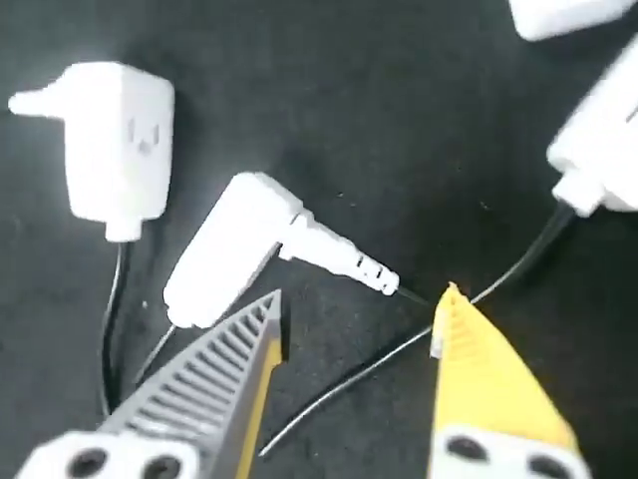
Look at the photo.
[request] What's the distance from my viewpoint to the point at 401,412?
A: 15.6cm
B: 8.1cm
C: 57.5cm
D: 29.9cm
[reply] A
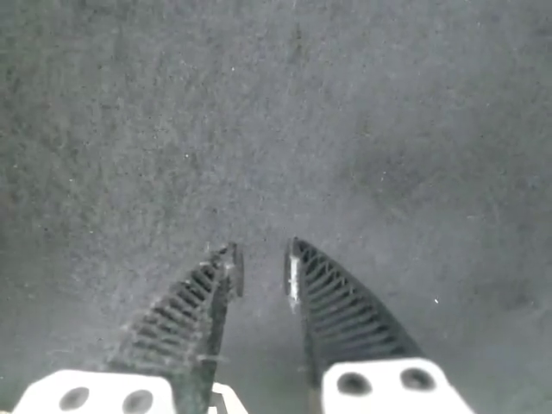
[request] What's the distance from my viewpoint to the point at 425,302?
A: 21.3cm
B: 36.4cm
C: 7.3cm
D: 12.5cm
[reply] A
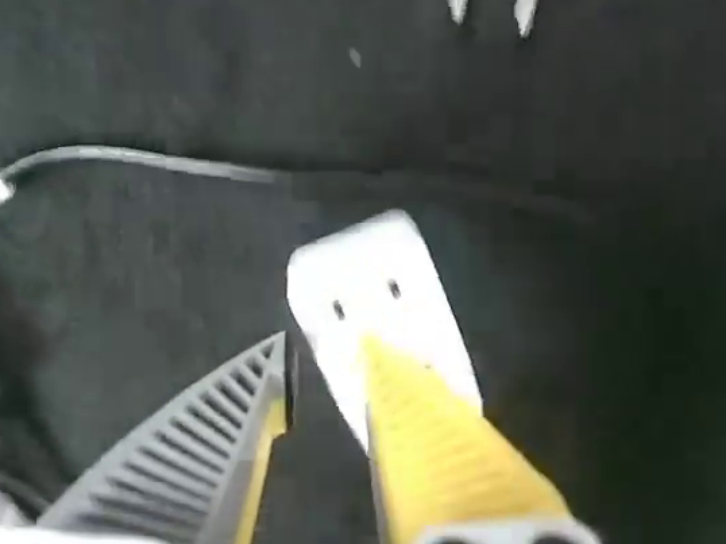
[request] What's the distance from my viewpoint to the point at 69,45?
A: 6.2cm
B: 12.2cm
[reply] B
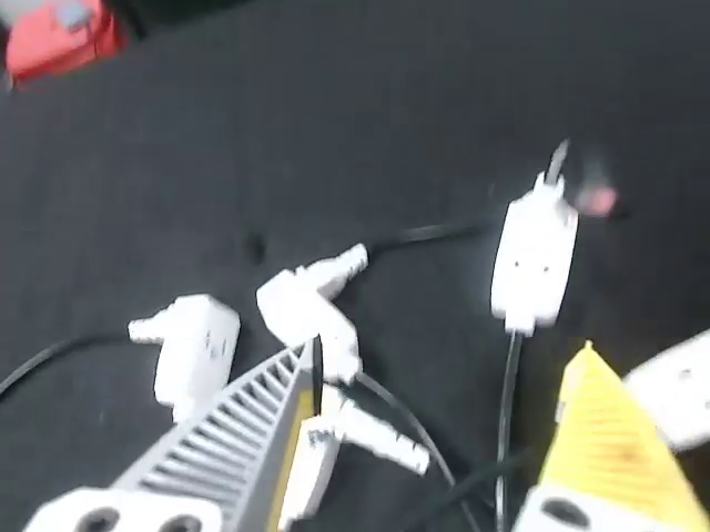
[request] What's the distance from my viewpoint to the point at 459,77?
A: 7.1cm
B: 14.6cm
C: 29.9cm
[reply] C
